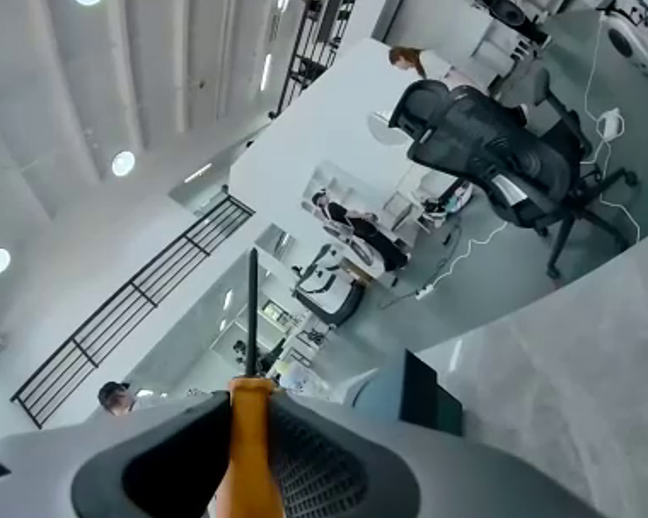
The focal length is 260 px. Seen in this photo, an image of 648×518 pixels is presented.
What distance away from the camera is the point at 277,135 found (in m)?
4.10

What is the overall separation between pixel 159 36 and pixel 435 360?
6482mm

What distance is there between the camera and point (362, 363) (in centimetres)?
282.8

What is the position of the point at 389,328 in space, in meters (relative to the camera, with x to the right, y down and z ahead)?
(0.732, 0.741, 2.836)

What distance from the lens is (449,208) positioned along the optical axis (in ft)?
10.08

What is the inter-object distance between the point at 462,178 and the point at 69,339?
5.42 m

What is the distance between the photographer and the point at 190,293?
13.828 feet

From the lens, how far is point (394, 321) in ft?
9.29

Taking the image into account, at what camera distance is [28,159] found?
8.004 feet

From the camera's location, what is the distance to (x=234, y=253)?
193.80 inches

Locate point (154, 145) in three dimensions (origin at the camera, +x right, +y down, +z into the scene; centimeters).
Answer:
(-400.5, -291.6, 512.7)

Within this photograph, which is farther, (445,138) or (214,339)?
(214,339)

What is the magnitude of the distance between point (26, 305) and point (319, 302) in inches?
216.91

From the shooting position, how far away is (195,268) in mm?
4489

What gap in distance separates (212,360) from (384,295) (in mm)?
4370

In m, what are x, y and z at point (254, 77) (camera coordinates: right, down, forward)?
(-1.682, -5.243, 6.363)

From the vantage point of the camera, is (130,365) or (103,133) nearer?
(130,365)

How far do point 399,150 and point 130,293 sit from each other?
4998mm

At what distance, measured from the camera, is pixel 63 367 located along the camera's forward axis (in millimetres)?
2645

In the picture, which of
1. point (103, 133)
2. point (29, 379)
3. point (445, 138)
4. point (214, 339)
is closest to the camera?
point (445, 138)

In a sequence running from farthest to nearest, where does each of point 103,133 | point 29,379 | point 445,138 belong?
point 103,133 > point 29,379 > point 445,138

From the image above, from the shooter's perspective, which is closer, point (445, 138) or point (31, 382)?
point (445, 138)

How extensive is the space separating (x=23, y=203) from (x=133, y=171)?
2.64 m
